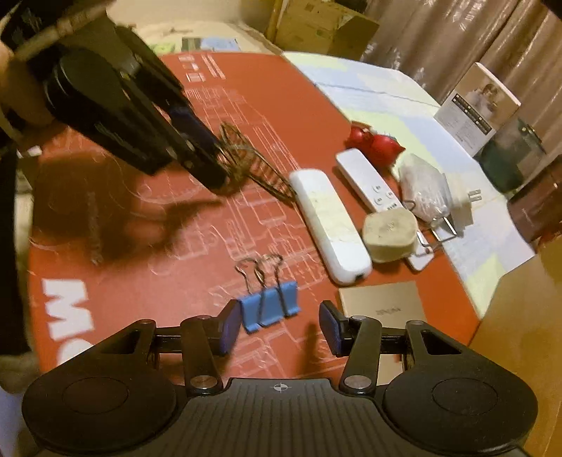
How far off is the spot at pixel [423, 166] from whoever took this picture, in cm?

Close to 27.5 cm.

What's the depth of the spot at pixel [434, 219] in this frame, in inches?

Maybe 10.2 in.

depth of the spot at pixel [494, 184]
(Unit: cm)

41.4 cm.

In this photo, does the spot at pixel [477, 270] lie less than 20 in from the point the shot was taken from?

yep

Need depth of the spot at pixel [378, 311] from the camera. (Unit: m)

0.176 m or so.

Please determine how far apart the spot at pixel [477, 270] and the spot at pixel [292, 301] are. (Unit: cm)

Looks like 25.4 cm.

